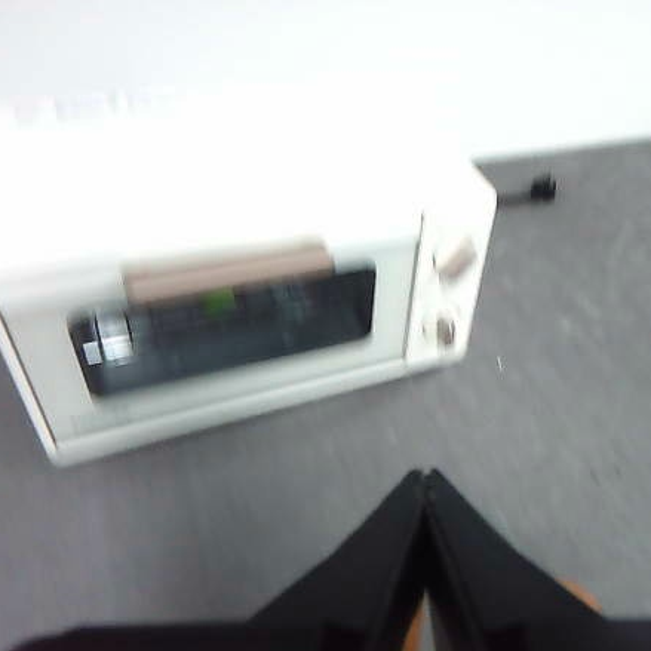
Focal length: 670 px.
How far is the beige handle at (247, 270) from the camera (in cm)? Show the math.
True size ≈ 13.3 cm
Edge pixels: (124, 288), (331, 259)
Size in pixels = √((331 - 124)² + (288 - 259)²) = 209 px
Depth = focal length · true size / size in pixels = 670 · 13.3 / 209 = 42.6 cm
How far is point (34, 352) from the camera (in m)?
0.450
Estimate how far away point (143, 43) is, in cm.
70.3
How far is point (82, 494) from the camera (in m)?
0.534
